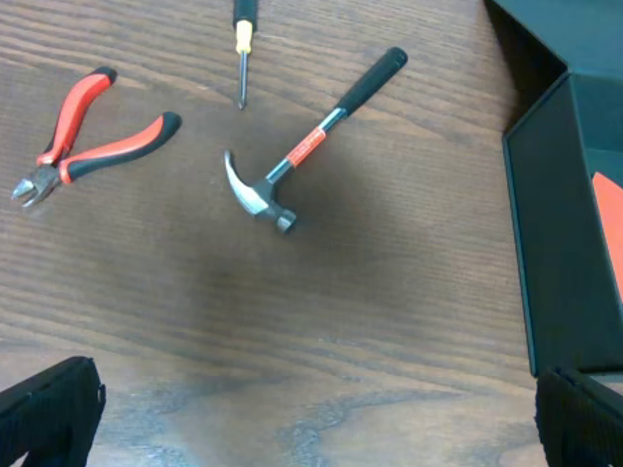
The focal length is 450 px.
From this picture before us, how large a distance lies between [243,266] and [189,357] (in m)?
0.062

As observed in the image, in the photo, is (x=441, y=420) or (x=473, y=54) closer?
(x=441, y=420)

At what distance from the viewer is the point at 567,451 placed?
85 millimetres

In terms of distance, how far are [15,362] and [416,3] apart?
0.396m

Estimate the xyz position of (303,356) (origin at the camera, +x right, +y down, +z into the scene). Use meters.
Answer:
(-0.004, 0.073, 0.269)

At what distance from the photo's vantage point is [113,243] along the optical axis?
27.8 centimetres

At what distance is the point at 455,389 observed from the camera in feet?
0.898

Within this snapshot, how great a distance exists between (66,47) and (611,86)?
374 millimetres

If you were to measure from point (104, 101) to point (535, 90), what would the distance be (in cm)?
33.7

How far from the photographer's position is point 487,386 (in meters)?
0.277

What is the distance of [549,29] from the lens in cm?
32.0

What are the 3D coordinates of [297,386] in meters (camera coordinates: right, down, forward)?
(-0.008, 0.089, 0.263)

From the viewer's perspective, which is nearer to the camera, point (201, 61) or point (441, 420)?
point (441, 420)

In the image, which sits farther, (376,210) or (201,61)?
(201,61)

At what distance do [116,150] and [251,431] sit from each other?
0.191 metres

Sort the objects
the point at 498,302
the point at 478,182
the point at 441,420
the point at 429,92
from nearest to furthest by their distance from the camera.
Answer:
the point at 441,420
the point at 498,302
the point at 478,182
the point at 429,92

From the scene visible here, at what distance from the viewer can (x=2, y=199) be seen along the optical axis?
279 millimetres

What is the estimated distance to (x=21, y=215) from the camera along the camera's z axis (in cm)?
27.7

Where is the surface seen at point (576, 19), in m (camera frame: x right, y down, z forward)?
(0.219, -0.176, 0.358)

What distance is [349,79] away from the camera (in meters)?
0.346

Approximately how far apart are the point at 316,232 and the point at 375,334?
0.249 ft

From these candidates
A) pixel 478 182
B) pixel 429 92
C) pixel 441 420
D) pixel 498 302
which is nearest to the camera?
pixel 441 420

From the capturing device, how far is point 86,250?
275 millimetres
